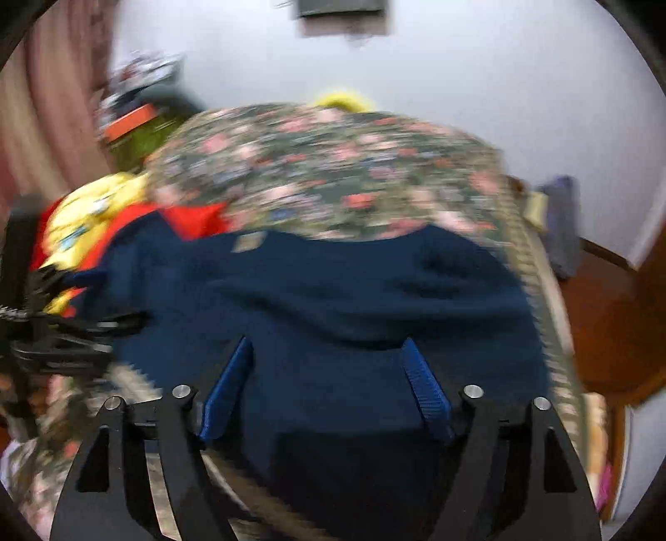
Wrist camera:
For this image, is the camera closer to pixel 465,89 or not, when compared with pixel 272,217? no
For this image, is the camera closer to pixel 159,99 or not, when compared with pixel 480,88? no
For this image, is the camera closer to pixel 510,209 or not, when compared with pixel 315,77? yes
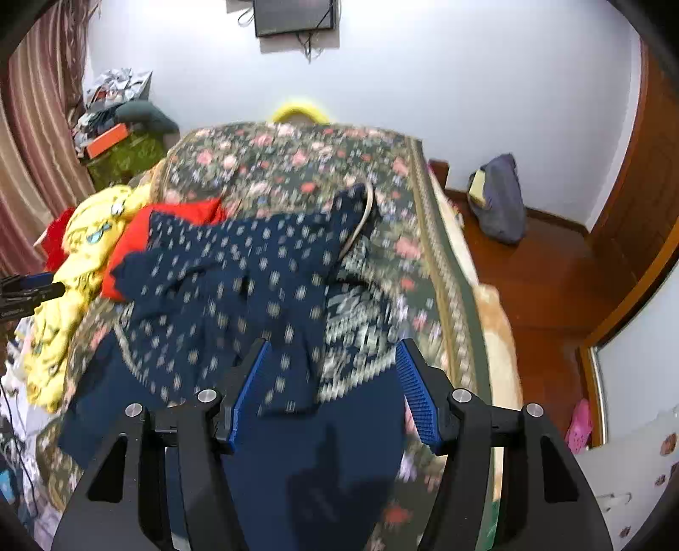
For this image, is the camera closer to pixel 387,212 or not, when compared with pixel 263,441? no
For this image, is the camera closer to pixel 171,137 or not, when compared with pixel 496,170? no
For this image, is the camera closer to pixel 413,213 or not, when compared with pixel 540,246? yes
